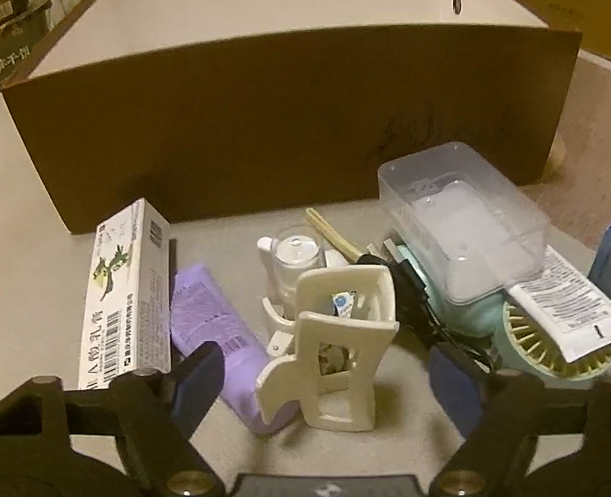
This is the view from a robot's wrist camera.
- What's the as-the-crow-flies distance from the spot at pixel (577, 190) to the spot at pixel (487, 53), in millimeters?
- roughly 140 mm
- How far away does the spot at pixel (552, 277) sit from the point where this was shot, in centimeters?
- Maybe 20.3 cm.
